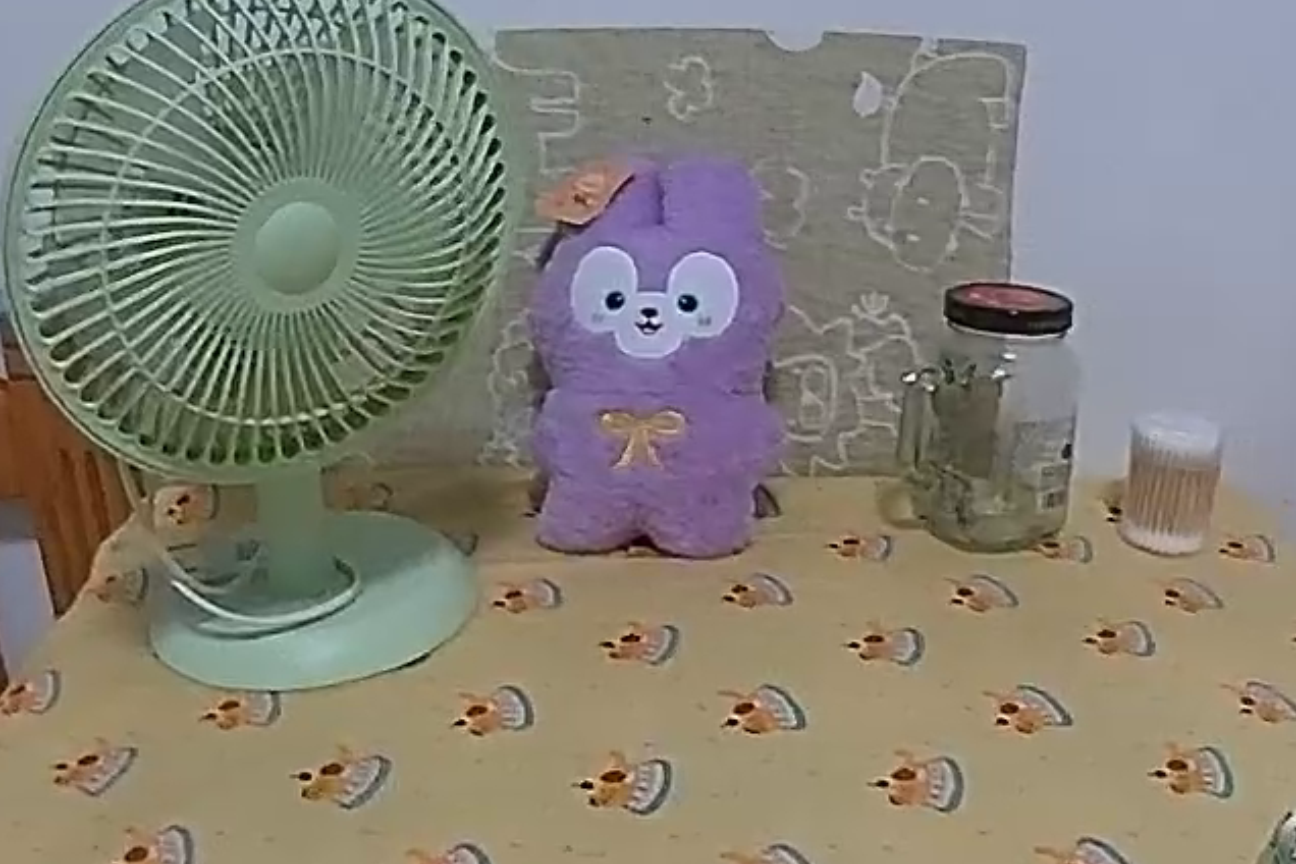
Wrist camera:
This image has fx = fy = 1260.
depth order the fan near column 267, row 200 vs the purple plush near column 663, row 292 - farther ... the purple plush
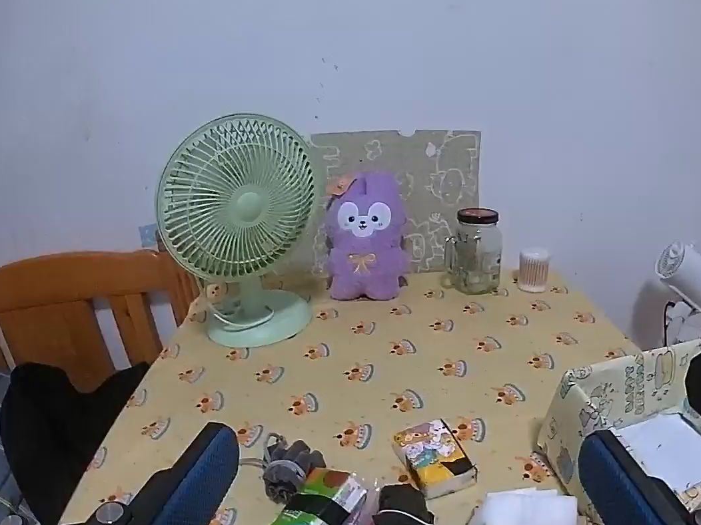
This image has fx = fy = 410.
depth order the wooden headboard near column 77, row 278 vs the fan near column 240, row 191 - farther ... the wooden headboard
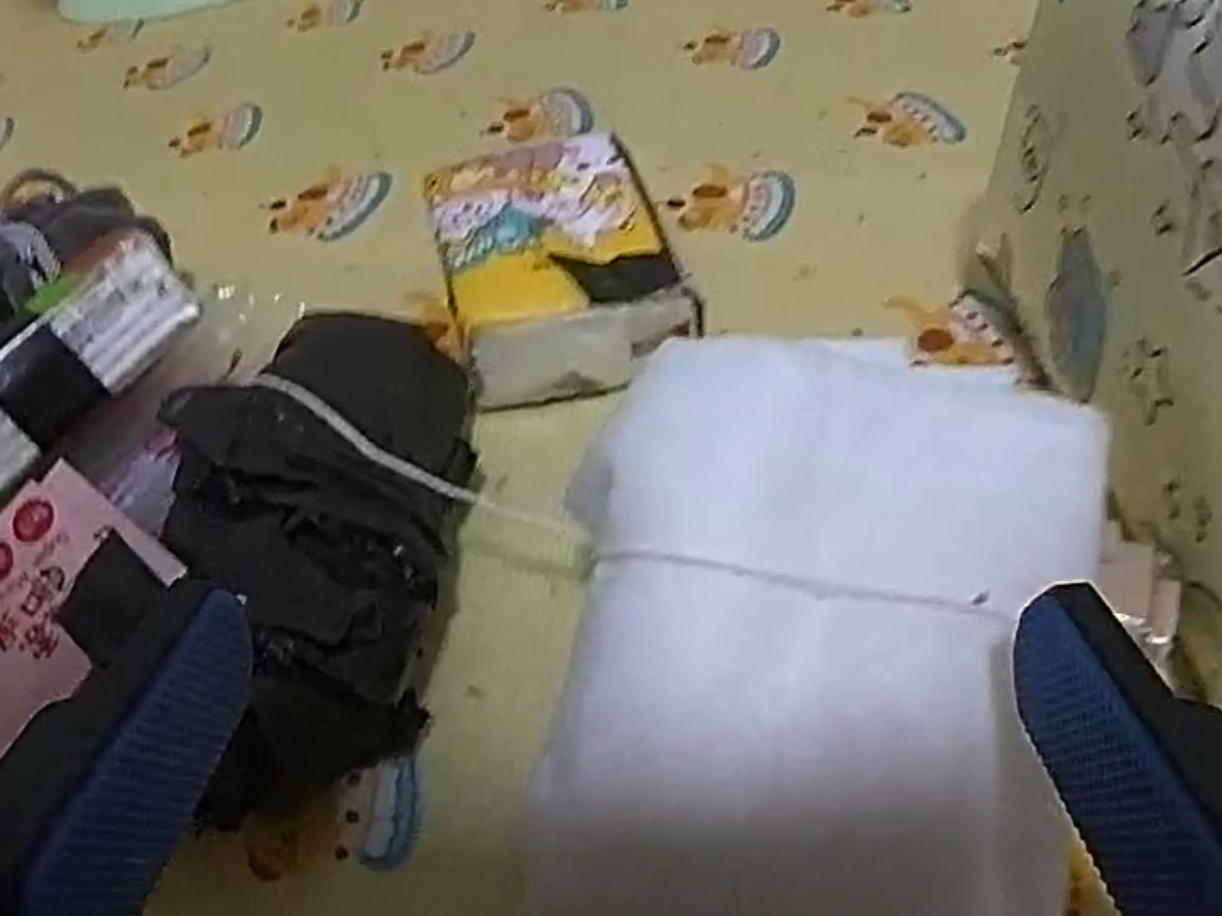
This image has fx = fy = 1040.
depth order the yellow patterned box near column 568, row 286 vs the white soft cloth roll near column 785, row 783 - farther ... the yellow patterned box
